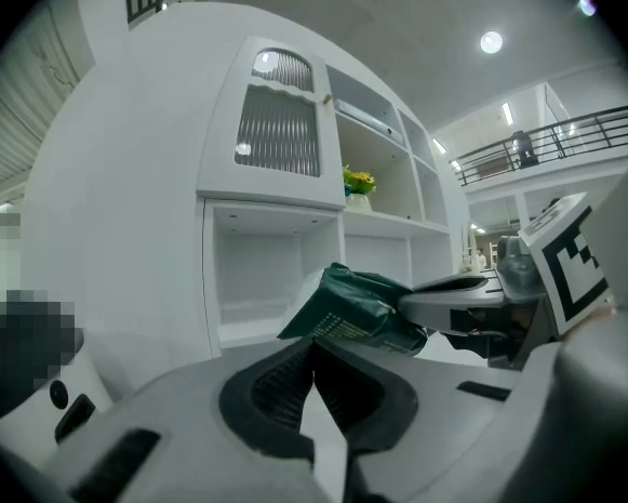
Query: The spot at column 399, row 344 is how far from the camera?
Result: 0.146 metres
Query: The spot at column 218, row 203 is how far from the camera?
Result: 0.252 metres
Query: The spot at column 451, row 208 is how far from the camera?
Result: 1.360 metres
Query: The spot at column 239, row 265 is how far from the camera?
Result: 0.471 metres
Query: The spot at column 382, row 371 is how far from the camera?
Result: 0.059 metres
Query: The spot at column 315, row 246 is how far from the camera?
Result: 0.462 metres
